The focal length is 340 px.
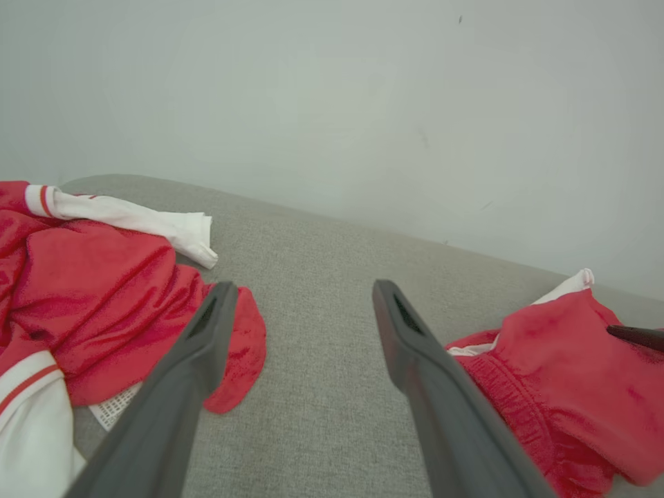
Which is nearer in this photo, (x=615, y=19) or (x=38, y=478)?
(x=38, y=478)

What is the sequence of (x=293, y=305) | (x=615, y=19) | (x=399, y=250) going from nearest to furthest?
(x=293, y=305) → (x=399, y=250) → (x=615, y=19)

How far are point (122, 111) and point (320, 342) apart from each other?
0.516 metres

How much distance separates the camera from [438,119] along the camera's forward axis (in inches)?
21.18

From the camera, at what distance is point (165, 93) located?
501 mm

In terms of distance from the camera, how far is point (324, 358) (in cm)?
23.8

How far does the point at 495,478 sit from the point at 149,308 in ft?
0.621

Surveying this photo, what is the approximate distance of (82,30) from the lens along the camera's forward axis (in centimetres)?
44.4

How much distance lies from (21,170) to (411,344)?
2.600 feet

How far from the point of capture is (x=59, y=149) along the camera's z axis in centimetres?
55.0

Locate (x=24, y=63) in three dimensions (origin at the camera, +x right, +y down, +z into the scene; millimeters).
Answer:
(-479, -290, 464)

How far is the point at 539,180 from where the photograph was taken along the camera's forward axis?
60.4 cm

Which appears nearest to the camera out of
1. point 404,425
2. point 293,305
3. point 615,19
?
point 404,425

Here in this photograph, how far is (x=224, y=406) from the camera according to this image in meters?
0.189

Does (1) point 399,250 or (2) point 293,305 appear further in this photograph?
(1) point 399,250

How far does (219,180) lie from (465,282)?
1.410 ft

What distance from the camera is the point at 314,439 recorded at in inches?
7.63

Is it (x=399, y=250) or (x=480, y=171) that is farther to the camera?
(x=480, y=171)

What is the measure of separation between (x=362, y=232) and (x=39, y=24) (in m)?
0.556

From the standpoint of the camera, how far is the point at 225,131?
0.539 metres

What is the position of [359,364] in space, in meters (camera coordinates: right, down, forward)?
(0.018, 0.080, 0.241)

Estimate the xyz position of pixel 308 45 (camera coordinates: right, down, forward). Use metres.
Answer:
(-0.034, -0.288, 0.472)

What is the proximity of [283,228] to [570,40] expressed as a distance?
0.477 metres
